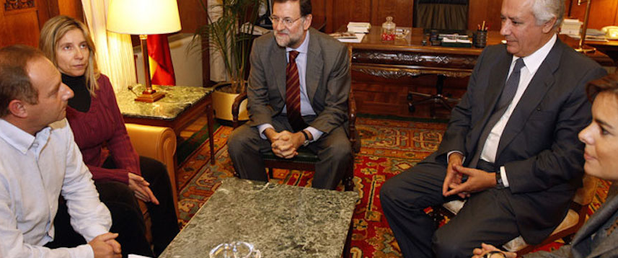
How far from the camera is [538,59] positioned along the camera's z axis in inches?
81.6

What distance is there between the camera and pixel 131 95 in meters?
3.26

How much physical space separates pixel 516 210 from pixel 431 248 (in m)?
0.41

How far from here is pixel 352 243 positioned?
260cm

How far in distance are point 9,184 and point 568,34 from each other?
4.36 metres

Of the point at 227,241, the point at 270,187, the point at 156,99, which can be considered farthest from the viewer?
the point at 156,99

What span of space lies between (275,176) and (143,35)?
1282mm

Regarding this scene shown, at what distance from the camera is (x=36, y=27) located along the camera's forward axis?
2828 mm

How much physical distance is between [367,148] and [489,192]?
5.91 ft

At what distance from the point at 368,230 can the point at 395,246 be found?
193 millimetres

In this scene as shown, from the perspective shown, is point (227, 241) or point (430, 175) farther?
point (430, 175)

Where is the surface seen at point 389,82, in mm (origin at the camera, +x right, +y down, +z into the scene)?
(942, -543, 5540)

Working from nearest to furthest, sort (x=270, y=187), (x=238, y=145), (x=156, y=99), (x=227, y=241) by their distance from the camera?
(x=227, y=241), (x=270, y=187), (x=238, y=145), (x=156, y=99)

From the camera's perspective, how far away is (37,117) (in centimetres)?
154

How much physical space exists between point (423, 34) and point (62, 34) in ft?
9.87

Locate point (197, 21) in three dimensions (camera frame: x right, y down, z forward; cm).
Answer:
(-117, -112, 494)

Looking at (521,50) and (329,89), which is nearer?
(521,50)

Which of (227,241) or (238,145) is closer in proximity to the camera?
(227,241)

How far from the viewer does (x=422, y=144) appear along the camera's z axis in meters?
3.88

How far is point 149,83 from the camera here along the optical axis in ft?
10.3

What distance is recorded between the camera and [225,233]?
183cm

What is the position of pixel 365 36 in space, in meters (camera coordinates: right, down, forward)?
(0.50, -0.82, 4.17)

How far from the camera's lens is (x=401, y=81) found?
5541 mm
